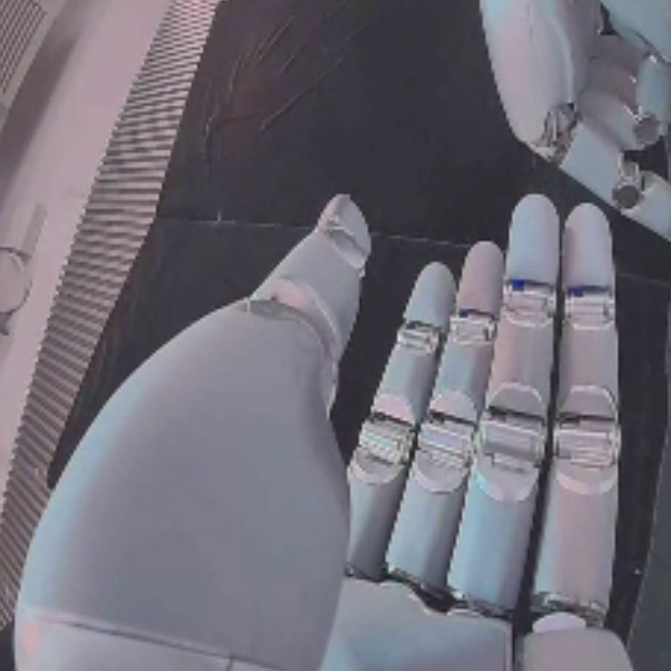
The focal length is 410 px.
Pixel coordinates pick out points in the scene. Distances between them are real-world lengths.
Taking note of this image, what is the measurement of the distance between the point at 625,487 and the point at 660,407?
12.9 centimetres

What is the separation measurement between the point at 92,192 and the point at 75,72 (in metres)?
0.917

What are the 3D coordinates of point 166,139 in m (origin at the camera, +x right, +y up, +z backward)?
(-0.601, 0.571, -1.298)

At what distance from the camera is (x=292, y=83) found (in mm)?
1068

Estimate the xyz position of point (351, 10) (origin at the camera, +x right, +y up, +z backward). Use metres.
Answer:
(0.061, 0.782, -1.062)

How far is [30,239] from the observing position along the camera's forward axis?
4.932 ft

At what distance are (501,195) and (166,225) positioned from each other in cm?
95.0

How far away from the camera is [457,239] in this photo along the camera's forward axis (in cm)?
79.3

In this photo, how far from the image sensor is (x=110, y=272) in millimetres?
1256

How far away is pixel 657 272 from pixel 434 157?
50.0cm

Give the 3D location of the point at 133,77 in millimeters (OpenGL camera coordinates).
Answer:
(-883, 933, -1511)

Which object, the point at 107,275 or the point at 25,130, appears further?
the point at 25,130

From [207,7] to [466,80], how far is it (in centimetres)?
118.0

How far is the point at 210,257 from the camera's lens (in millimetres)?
1053

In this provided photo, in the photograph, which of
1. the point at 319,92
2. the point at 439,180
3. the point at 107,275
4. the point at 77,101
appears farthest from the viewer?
the point at 77,101

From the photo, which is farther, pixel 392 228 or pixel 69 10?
pixel 69 10

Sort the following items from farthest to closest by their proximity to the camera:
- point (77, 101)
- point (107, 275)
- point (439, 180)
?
point (77, 101), point (107, 275), point (439, 180)

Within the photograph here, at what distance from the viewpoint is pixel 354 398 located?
0.774 metres

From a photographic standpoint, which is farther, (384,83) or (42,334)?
(42,334)

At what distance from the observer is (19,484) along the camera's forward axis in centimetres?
118.0

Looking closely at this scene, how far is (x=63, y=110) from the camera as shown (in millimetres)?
1698

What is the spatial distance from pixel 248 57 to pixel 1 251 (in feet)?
5.099

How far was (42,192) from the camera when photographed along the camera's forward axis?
157.4 centimetres
